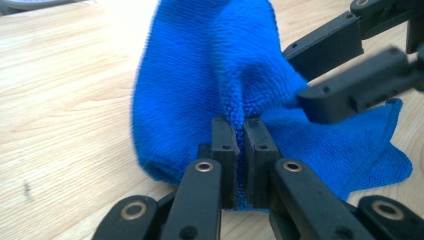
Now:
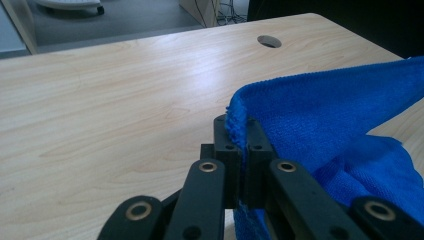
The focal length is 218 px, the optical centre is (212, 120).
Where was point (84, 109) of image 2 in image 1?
[39, 57]
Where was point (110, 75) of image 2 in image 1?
[66, 29]
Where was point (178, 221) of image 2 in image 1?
on the gripper
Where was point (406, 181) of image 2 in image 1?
hidden
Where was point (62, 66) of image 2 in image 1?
[15, 26]
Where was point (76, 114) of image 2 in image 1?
[30, 62]
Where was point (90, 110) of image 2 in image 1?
[45, 57]
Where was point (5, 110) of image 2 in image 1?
out of view
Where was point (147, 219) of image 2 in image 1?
on the gripper
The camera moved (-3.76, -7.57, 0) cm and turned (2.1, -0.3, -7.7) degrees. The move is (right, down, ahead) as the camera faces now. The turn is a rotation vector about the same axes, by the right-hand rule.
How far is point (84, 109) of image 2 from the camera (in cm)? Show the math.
Match in image 1: (39, 57)
Lens distortion: small
Without the rotation = (39, 57) rotated by (-2.1, 0.3, 7.7) degrees = (52, 44)
Disparity in y = 44 − 109 = -65 px
Pixels from centre = 44 − 120 = -76 px
Depth = (focal length × move down − pixels from centre × move ahead) ÷ disparity = (218 × (-7.57) − (-76) × 0) ÷ (-65) = (-1650.26 − 0) ÷ (-65) = -1650.26 ÷ (-65) = 25.4 cm
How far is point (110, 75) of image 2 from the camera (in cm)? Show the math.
Match in image 1: (66, 29)
Lens distortion: small
Without the rotation = (66, 29) rotated by (-2.1, 0.3, 7.7) degrees = (83, 20)
Disparity in y = 20 − 75 = -55 px
Pixels from centre = 20 − 120 = -100 px
Depth = (focal length × move down − pixels from centre × move ahead) ÷ disparity = (218 × (-7.57) − (-100) × 0) ÷ (-55) = (-1650.26 − 0) ÷ (-55) = -1650.26 ÷ (-55) = 30.0 cm
